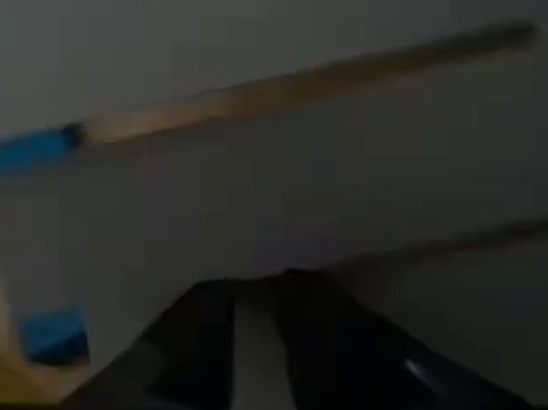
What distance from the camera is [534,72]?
0.360 feet

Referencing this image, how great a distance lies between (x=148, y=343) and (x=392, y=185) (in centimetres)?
5.6

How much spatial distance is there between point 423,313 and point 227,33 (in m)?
0.063

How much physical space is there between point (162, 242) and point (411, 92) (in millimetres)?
54

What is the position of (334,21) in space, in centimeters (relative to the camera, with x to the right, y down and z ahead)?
(1.1, -3.4, 10.4)

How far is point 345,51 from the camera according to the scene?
0.343 feet

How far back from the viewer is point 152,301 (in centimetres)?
10.2

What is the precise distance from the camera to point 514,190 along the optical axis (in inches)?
4.33

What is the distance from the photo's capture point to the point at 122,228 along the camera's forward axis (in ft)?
0.332

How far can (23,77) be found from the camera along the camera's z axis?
0.097m

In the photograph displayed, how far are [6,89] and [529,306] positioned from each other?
10.5 centimetres

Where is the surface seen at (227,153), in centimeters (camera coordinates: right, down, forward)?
(-0.9, -0.9, 10.3)

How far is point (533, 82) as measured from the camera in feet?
0.360

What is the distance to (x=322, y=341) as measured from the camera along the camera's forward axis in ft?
0.269

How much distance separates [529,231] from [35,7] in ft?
0.330

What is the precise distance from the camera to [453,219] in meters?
0.109

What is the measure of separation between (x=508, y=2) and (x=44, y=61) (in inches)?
3.40

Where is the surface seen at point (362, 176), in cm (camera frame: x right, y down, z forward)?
(1.6, -0.5, 10.6)
